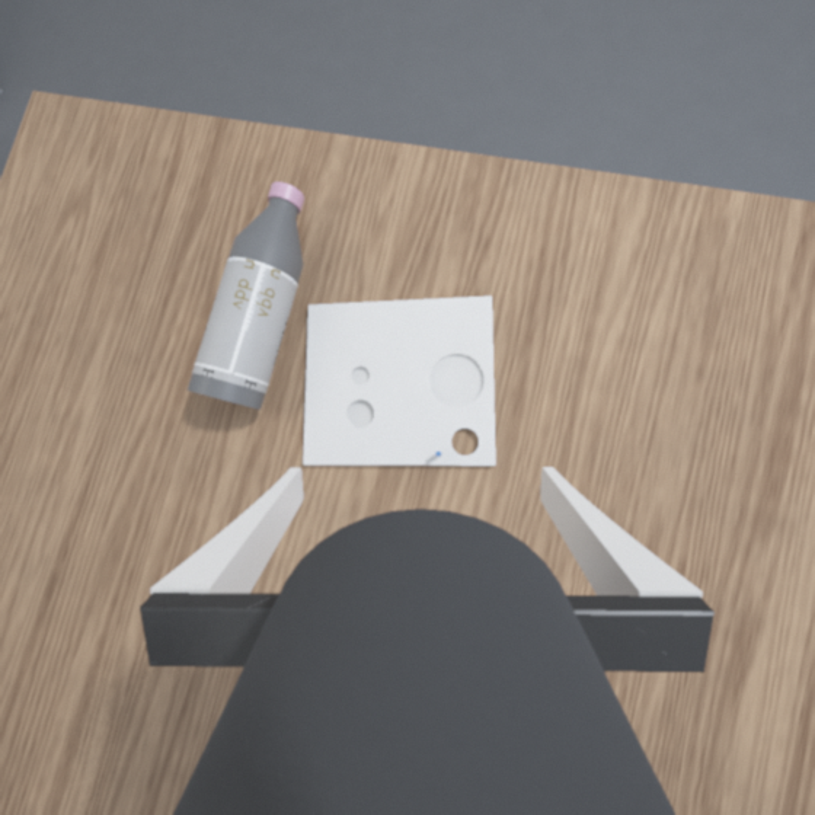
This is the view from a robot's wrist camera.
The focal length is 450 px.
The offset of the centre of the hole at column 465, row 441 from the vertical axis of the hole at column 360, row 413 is 9 cm.
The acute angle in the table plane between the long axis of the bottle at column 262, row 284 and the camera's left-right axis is 75 degrees.
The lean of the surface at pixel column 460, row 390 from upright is 90 degrees.
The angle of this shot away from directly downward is 11 degrees.
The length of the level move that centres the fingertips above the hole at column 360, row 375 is 12 cm.
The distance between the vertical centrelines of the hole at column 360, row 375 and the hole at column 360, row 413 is 3 cm.
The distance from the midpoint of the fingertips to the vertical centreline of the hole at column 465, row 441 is 3 cm.
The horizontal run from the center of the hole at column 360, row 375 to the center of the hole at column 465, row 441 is 11 cm.
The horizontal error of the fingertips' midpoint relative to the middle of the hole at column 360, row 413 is 9 cm.
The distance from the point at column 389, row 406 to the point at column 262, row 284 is 15 cm.
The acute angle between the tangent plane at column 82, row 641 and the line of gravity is 90 degrees.
